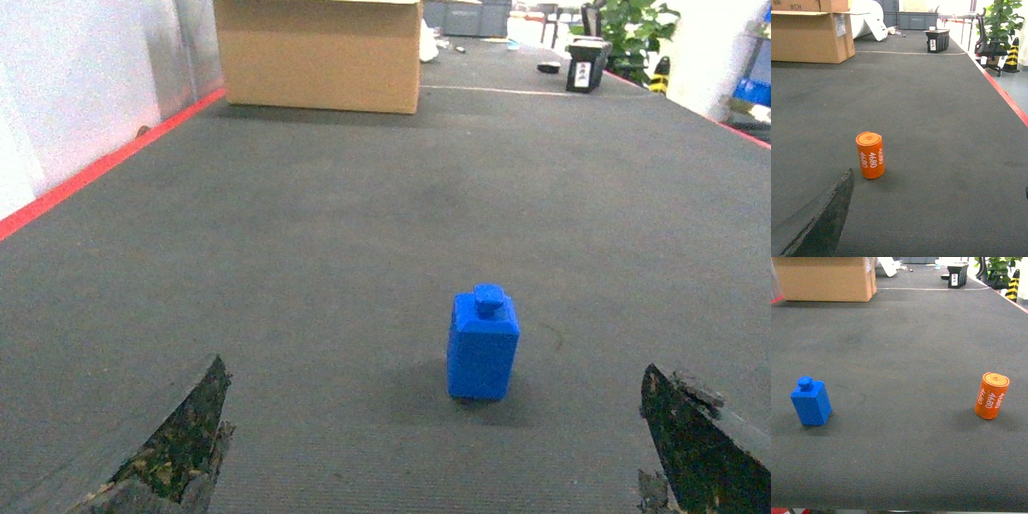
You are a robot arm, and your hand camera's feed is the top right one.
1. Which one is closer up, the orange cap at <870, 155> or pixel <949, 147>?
The orange cap at <870, 155>.
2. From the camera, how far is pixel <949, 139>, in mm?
532 mm.
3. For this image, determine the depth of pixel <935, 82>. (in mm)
946 mm.
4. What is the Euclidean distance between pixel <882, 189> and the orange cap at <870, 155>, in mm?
65 mm.
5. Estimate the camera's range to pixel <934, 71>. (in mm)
1092 mm.
